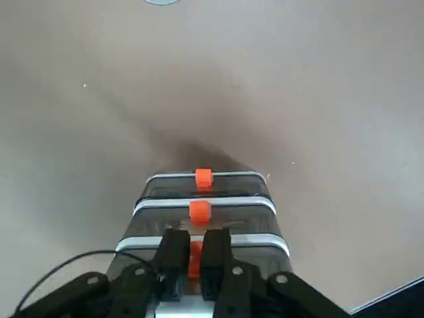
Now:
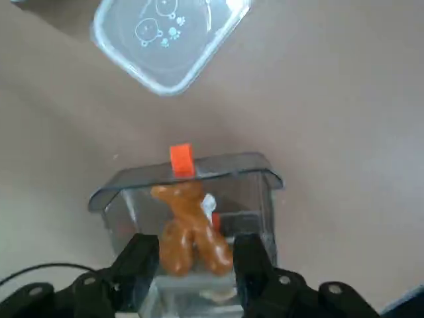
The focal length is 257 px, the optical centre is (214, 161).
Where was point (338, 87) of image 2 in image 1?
[384, 13]
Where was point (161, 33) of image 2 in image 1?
out of view
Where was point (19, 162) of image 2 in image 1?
out of view
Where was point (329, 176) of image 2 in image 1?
[351, 136]
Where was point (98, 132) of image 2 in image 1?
[61, 50]
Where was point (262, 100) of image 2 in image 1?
[282, 23]
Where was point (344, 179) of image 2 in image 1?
[368, 142]
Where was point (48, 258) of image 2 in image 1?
out of view
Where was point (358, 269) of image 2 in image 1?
[364, 251]
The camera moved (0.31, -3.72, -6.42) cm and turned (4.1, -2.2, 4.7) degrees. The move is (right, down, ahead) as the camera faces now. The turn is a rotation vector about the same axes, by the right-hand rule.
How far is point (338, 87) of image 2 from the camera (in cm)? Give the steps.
Match in image 1: (384, 13)
Lens distortion: small
Without the rotation = (384, 13) rotated by (-4.1, 2.2, -4.7) degrees = (379, 20)
Shift in y = 20 - 87 = -67 px
Pixels from centre = 20 - 161 = -141 px
Depth = (focal length * move down - pixels from centre * move ahead) / shift = (257 * (-3.72) - (-141) * (-6.42)) / (-67) = (-956.04 - 905.22) / (-67) = -1861.26 / (-67) = 27.8 cm
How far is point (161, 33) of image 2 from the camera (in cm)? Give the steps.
Match in image 1: out of view, so can't triangulate
Depth by eye: about 26.1 cm
